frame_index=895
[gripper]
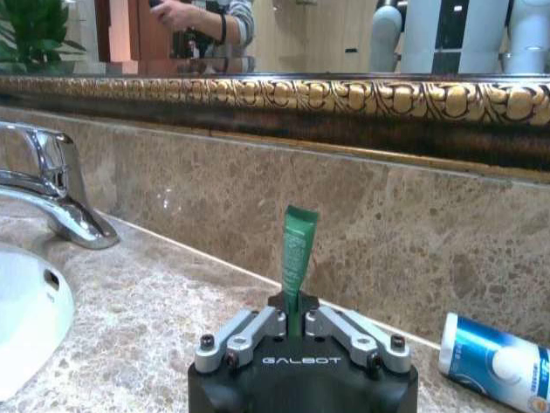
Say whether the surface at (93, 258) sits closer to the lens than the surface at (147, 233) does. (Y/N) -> Y
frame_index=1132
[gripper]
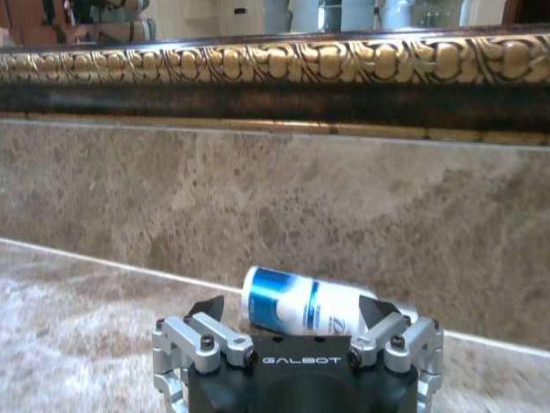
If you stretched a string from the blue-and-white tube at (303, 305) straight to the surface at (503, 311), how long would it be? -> 162 millimetres
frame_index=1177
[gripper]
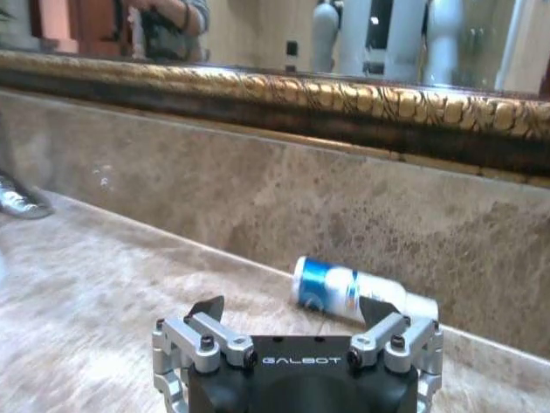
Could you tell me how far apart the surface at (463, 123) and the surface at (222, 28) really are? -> 2349 millimetres
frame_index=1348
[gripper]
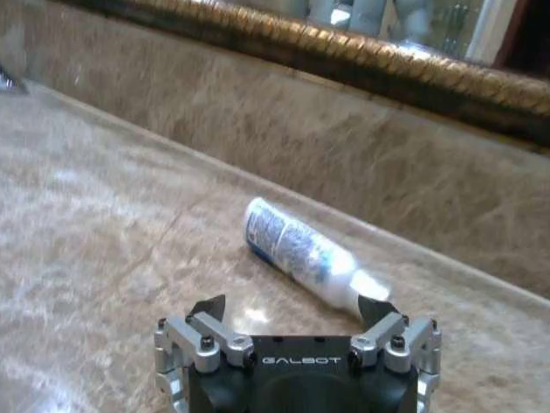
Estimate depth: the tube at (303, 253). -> 243 millimetres
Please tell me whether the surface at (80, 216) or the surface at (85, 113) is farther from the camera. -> the surface at (85, 113)
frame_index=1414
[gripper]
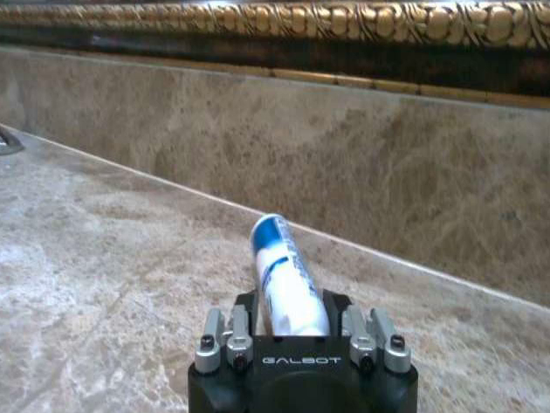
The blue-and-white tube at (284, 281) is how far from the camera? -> 209 millimetres
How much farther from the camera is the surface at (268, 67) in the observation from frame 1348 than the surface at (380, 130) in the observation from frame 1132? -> 186 millimetres
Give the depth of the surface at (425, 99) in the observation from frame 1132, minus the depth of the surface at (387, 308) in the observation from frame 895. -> -76 millimetres
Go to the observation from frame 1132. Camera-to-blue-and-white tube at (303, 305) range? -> 226 millimetres
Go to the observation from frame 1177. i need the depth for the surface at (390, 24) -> 970 millimetres
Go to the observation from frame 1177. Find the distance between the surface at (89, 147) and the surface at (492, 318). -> 566 millimetres
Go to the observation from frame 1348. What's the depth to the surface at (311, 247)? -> 243 millimetres
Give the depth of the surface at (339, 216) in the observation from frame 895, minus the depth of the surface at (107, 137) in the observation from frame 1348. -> -155 millimetres
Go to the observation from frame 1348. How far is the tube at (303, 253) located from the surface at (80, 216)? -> 214 millimetres
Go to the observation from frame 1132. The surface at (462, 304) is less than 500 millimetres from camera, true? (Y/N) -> Y
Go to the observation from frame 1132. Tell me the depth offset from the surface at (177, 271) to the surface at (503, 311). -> -88 millimetres
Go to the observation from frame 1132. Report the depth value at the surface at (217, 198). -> 277 millimetres
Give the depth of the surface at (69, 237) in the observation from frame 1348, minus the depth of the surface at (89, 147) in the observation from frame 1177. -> -211 millimetres
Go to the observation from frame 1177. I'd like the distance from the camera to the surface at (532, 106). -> 235 millimetres
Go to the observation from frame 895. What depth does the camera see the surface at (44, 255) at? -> 385 millimetres
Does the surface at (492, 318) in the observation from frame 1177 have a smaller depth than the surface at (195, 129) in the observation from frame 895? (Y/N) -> Y
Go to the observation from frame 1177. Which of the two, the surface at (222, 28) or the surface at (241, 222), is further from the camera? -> the surface at (222, 28)
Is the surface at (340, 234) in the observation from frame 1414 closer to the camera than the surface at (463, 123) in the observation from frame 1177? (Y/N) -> N
